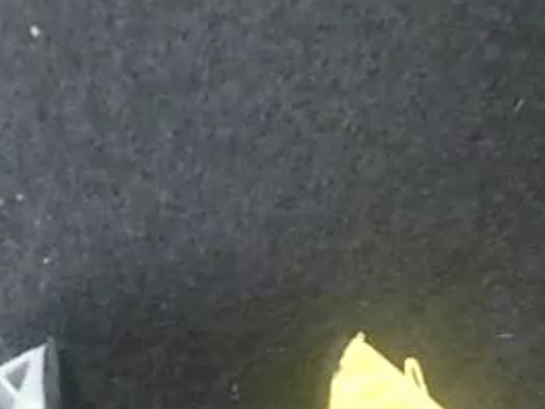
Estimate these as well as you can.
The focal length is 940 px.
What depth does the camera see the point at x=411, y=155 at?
5.6 in
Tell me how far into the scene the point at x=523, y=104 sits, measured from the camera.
5.6 in
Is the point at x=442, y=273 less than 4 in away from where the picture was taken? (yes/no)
No
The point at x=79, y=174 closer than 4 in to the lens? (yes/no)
No
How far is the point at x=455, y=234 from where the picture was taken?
5.7 in
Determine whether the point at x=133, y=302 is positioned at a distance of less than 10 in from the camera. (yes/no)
Yes
